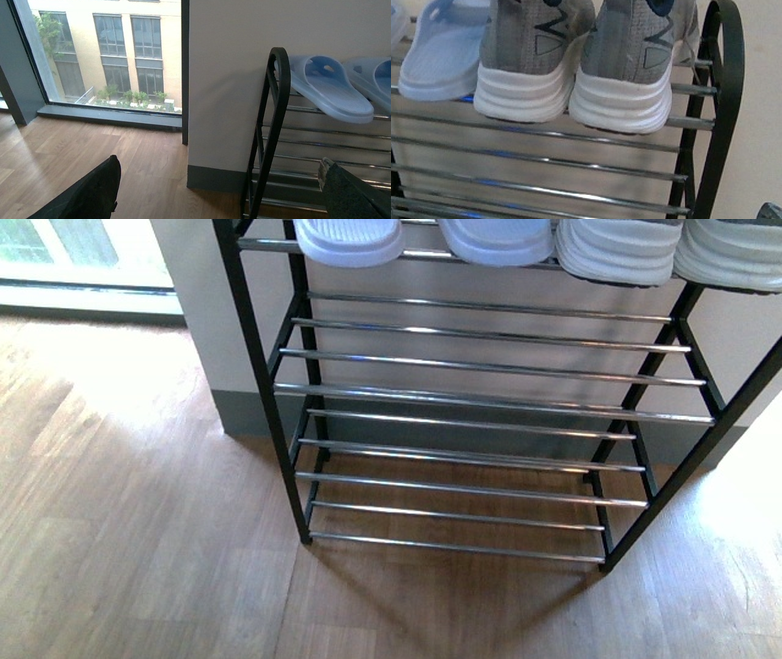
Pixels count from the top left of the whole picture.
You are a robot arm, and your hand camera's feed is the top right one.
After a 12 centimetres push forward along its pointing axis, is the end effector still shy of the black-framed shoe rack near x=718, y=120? Yes.
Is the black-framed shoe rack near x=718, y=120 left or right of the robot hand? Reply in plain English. Relative to my fingers, the black-framed shoe rack near x=718, y=120 is on my right.
